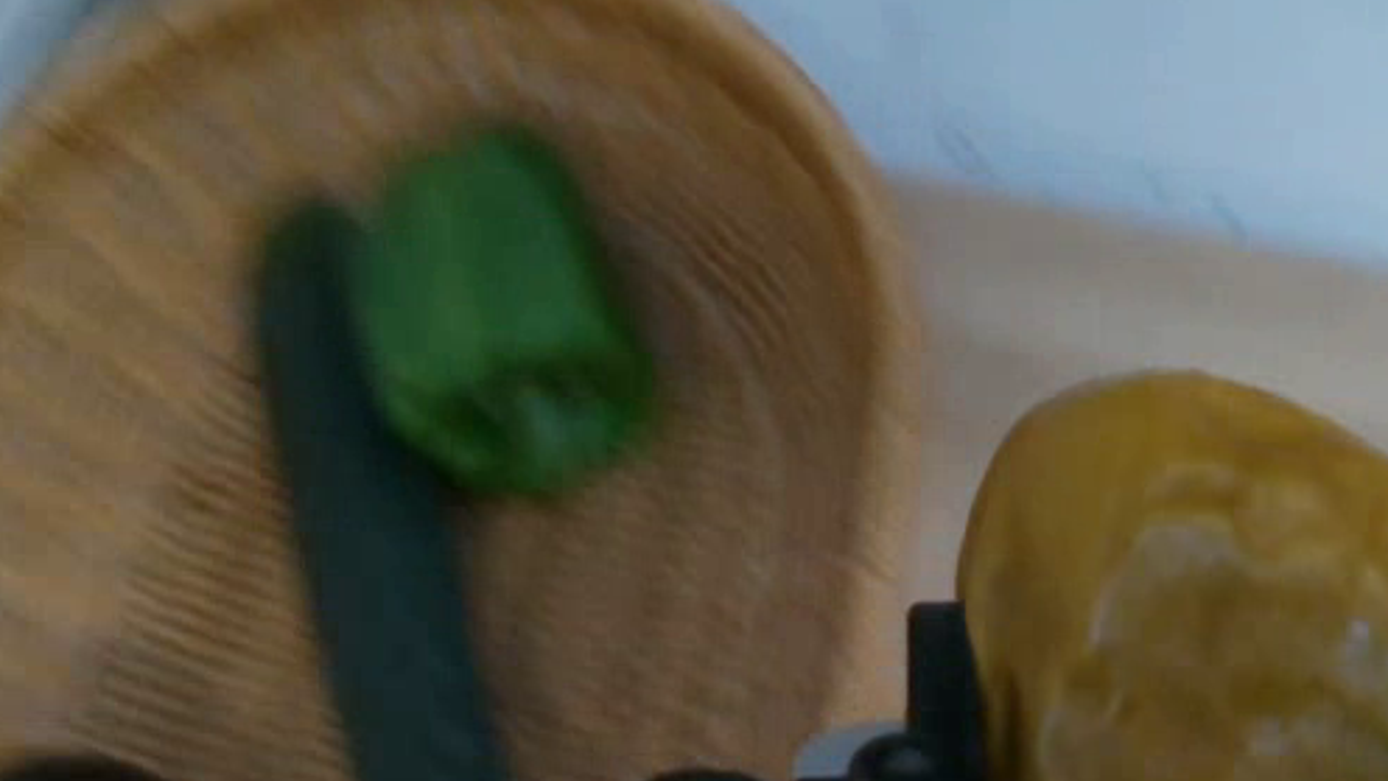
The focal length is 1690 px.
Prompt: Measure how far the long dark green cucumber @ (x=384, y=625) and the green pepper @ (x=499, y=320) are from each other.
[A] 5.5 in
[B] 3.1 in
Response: [B]

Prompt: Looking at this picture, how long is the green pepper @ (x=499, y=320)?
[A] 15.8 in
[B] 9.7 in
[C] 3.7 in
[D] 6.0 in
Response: [C]

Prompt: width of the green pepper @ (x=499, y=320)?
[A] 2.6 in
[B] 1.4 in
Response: [A]

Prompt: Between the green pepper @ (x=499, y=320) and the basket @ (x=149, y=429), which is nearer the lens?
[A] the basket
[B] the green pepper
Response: [B]

